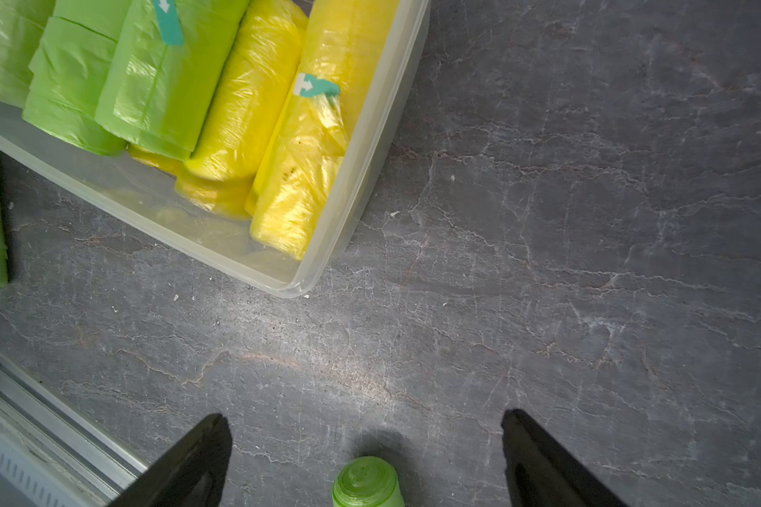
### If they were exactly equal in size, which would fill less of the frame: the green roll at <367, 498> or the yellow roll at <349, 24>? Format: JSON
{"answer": "the green roll"}

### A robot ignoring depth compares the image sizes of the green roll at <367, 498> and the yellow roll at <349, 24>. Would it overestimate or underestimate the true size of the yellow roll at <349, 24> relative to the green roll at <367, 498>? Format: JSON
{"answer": "overestimate"}

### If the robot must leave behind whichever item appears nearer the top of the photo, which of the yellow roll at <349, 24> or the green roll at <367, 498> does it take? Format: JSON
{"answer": "the green roll"}

